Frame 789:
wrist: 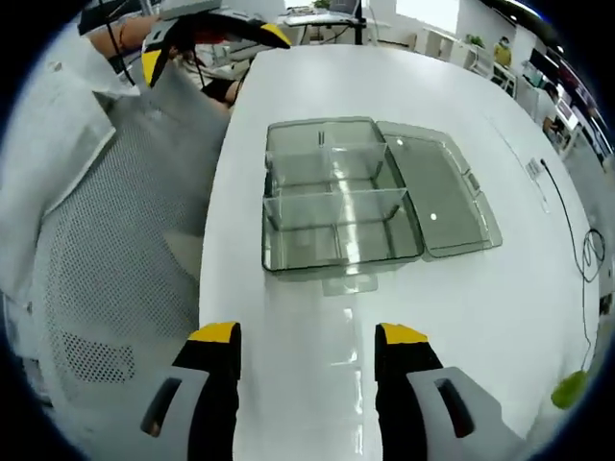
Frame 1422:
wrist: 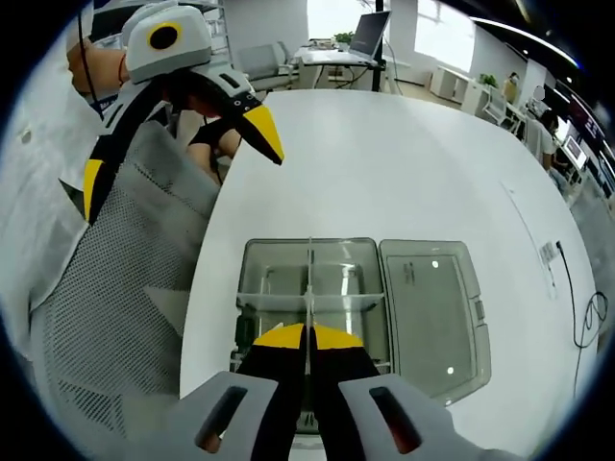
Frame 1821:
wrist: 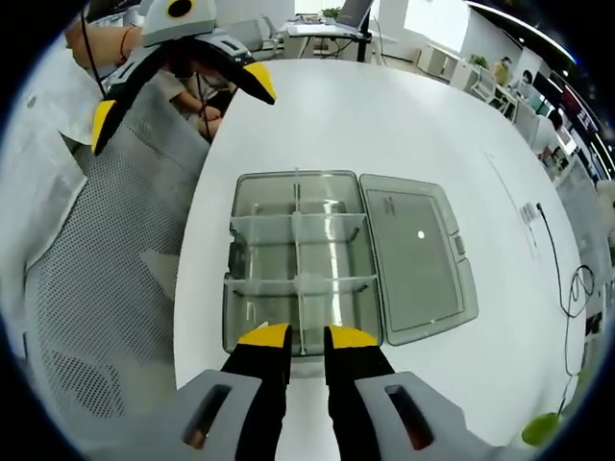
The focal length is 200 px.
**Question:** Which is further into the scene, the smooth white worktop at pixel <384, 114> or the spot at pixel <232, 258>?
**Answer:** the smooth white worktop at pixel <384, 114>

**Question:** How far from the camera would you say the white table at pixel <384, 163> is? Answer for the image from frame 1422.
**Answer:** roughly 311 millimetres

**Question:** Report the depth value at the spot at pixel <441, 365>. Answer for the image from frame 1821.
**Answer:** roughly 148 millimetres

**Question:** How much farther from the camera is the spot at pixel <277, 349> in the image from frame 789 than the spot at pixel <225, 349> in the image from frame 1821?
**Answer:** 31 millimetres

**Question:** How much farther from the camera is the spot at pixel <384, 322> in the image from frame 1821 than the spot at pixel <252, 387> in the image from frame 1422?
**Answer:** 88 millimetres

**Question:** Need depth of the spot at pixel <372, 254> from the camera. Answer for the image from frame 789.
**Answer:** roughly 178 millimetres

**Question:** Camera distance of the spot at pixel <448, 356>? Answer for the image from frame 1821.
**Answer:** roughly 151 millimetres

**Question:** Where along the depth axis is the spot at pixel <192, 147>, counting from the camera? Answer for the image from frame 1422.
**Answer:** roughly 846 millimetres

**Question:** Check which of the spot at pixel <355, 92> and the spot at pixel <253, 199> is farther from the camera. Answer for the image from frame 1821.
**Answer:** the spot at pixel <355, 92>

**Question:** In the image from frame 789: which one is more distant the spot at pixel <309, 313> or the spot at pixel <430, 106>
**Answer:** the spot at pixel <430, 106>

